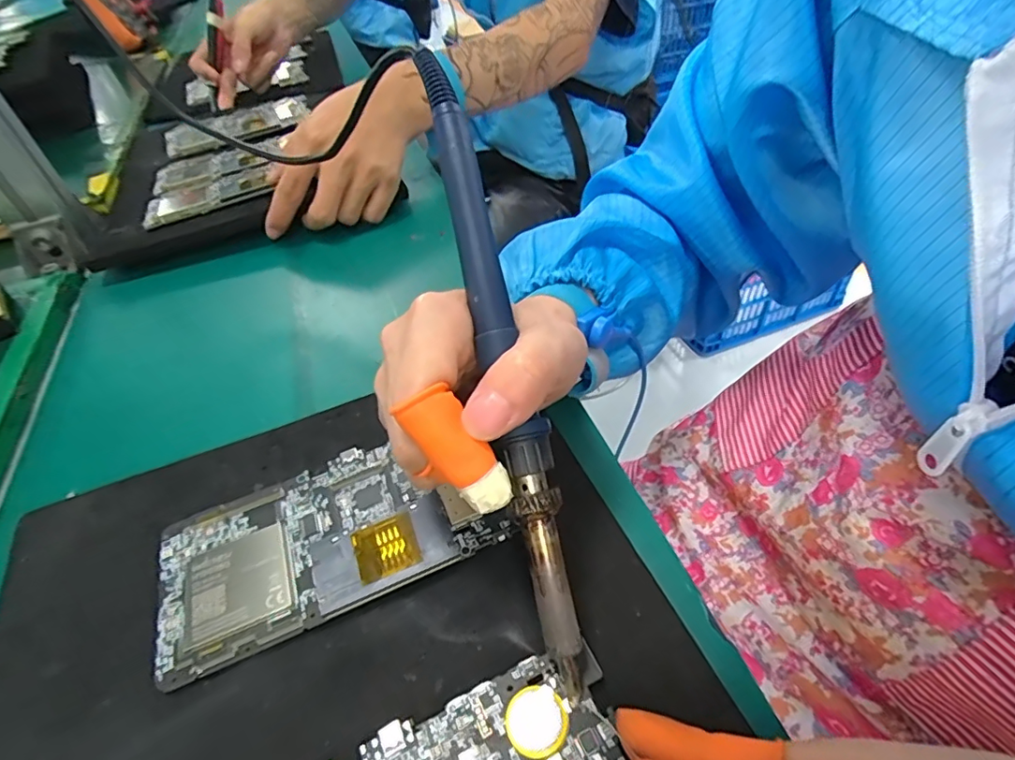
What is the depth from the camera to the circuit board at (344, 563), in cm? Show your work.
Edges: (154, 683), (508, 521)
Physical size parallel to the image plane: about 16.8 cm
Size in pixels = sqrt((508 - 154)^2 + (683 - 521)^2) = 389 px
Focal length: about 530 px
Depth = focal length * physical size / size in pixels = 530 * 16.8 / 389 = 22.9 cm
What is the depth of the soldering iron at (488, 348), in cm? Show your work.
Edges: (437, 59), (569, 697)
Physical size parallel to the image plane: about 23.2 cm
Size in pixels = sqrt((569 - 437)^2 + (697 - 59)^2) = 652 px
Depth = focal length * physical size / size in pixels = 530 * 23.2 / 652 = 18.9 cm
